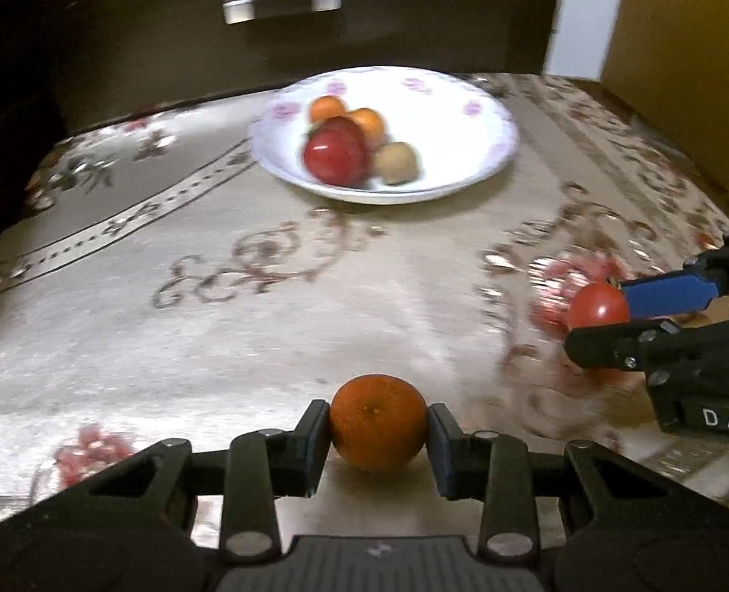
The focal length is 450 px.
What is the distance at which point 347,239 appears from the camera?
0.832 feet

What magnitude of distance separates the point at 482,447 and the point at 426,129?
0.878 ft

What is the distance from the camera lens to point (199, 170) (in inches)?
11.81

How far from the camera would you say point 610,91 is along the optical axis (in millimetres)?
804

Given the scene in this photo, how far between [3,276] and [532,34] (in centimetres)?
50.2

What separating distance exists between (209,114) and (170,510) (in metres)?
0.353

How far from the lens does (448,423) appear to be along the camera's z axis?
0.405 feet

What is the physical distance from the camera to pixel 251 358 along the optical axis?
0.659 feet

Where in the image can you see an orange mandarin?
[377,420]

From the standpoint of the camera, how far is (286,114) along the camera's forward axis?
1.014 feet

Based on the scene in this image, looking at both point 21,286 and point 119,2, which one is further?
point 119,2

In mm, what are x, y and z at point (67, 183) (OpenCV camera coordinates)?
(-247, -95, 299)

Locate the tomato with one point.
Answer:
(598, 306)

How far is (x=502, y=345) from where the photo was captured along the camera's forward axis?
0.204 m

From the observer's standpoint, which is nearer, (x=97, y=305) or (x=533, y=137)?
(x=97, y=305)

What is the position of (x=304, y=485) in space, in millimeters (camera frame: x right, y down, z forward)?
(-15, 46, 100)

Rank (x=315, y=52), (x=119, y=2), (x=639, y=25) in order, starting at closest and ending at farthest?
(x=119, y=2)
(x=315, y=52)
(x=639, y=25)

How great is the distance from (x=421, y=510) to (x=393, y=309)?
0.099 metres

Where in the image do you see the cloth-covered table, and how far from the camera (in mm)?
(255,312), 218 mm

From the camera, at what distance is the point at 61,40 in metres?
0.265

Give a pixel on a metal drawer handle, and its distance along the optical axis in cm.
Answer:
[282,4], 29.4 cm

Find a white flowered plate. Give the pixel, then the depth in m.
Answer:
(451, 133), 0.308 m
